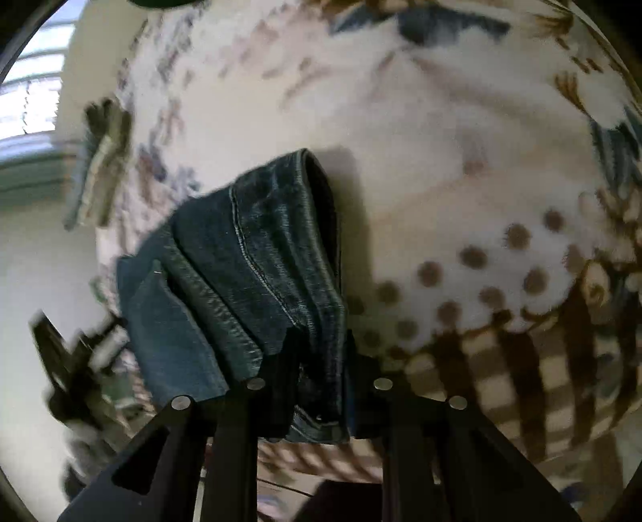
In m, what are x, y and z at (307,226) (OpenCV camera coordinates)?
(-0.006, -0.020, 0.102)

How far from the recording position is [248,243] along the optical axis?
0.371ft

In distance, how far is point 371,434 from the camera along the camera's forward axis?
62mm

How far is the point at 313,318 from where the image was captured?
102 mm

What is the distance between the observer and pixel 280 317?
0.111m

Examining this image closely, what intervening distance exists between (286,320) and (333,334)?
2.4 centimetres

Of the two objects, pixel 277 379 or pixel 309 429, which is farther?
pixel 309 429

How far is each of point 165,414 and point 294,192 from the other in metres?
0.097

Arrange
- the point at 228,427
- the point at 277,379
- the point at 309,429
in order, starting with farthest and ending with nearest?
the point at 309,429 → the point at 277,379 → the point at 228,427

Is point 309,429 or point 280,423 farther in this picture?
point 309,429

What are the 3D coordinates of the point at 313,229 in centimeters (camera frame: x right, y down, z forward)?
(-0.3, -1.9, 10.2)

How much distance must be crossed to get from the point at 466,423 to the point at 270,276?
0.098 metres

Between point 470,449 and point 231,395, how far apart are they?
72 mm

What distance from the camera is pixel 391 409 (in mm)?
61

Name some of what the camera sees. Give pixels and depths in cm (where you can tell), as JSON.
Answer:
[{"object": "bright window", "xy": [28, 105]}, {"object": "floral blanket", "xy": [441, 139]}, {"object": "dark blue jeans", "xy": [256, 256], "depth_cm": 11.3}]

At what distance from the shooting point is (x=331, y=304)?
0.100 m

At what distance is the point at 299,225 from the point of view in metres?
0.103

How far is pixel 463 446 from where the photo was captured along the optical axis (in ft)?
0.145
